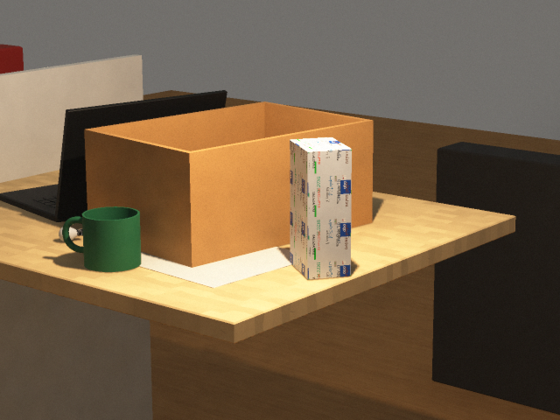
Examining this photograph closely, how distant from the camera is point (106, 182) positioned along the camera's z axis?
2.108m

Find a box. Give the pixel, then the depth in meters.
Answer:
(320,207), 1.901 meters

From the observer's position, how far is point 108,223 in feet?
6.386

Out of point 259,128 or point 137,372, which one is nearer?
point 259,128

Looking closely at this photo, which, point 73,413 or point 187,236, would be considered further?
point 73,413

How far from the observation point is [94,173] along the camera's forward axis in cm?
212.7

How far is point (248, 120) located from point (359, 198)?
10.61 inches

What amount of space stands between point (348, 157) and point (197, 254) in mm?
271

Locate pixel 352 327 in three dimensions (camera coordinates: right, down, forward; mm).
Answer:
(211, 344, 3990)

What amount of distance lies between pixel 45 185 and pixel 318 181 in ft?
2.617

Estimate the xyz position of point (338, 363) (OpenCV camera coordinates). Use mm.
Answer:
(158, 417, 3699)

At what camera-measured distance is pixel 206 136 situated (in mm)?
2288

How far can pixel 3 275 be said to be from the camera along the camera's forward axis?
202.8 centimetres

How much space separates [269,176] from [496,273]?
1.445 meters

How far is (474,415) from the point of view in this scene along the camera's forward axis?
334.2 cm

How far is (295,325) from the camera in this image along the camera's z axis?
4.008 m

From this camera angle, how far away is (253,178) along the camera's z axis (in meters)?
2.035

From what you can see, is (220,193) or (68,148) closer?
(220,193)
